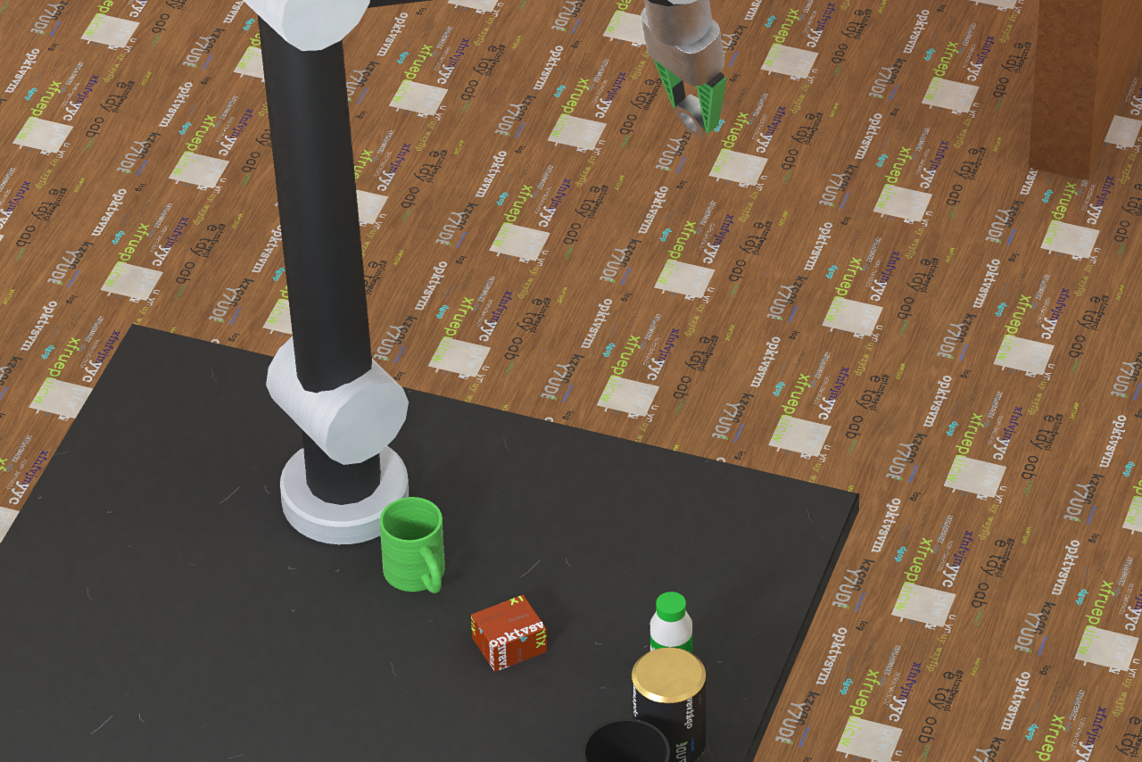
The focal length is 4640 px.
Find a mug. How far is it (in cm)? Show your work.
Position in the image: (412, 544)
Opposite edges: (409, 497), (415, 590)
Size in pixels = sqrt((415 - 409)^2 + (590 - 497)^2) = 93 px
True size ≈ 9.8 cm
Depth = focal length * true size / size in pixels = 4640 * 9.8 / 93 = 488.9 cm
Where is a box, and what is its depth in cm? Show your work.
Position in the image: (508, 633)
Opposite edges: (477, 645), (540, 621)
Size in pixels = sqrt((540 - 477)^2 + (645 - 621)^2) = 67 px
True size ≈ 7.0 cm
Depth = focal length * true size / size in pixels = 4640 * 7.0 / 67 = 484.8 cm
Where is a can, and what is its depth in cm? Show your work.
Position in the image: (672, 699)
Opposite edges: (633, 704), (705, 704)
Size in pixels = 705 - 633 = 72 px
True size ≈ 7.2 cm
Depth = focal length * true size / size in pixels = 4640 * 7.2 / 72 = 464.0 cm
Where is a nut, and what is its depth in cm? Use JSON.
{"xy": [690, 115], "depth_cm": 493.3}
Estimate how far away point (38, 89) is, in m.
6.820
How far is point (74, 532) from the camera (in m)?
4.945
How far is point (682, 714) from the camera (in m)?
4.630
